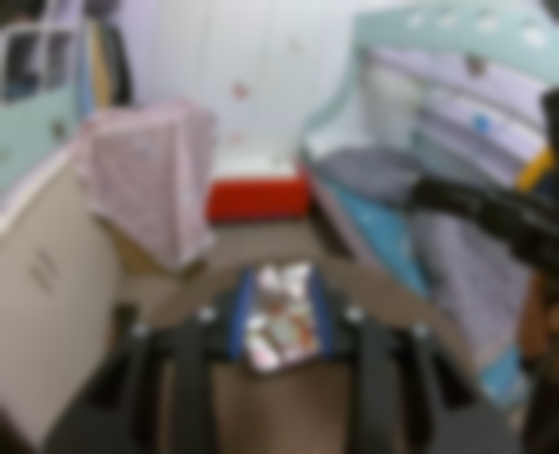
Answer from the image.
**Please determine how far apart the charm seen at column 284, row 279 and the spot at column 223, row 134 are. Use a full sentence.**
The vector from the charm seen at column 284, row 279 to the spot at column 223, row 134 has a length of 1.52 m.

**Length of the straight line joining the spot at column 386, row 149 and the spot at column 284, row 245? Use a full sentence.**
The spot at column 386, row 149 and the spot at column 284, row 245 are 1.01 m apart.

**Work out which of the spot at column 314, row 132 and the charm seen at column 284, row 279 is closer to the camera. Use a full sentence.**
In the depth comparison of the spot at column 314, row 132 and the charm seen at column 284, row 279, the closer one is the charm seen at column 284, row 279.

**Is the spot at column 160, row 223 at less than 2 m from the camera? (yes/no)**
Yes

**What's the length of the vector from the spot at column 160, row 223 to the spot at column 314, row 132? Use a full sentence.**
The straight-line distance between the spot at column 160, row 223 and the spot at column 314, row 132 is 1.23 m.

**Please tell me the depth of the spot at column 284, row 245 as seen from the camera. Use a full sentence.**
In this image, the depth of the spot at column 284, row 245 is roughly 1.46 m.

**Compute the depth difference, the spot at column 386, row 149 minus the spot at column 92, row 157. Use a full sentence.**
The depth offset of the spot at column 386, row 149 relative to the spot at column 92, row 157 is 0.82 m.

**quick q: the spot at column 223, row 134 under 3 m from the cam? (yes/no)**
Yes

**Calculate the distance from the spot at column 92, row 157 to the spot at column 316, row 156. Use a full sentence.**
The spot at column 92, row 157 and the spot at column 316, row 156 are 1.30 m apart.

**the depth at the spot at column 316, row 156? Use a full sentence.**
The spot at column 316, row 156 appears at a camera distance of 1.44 m.

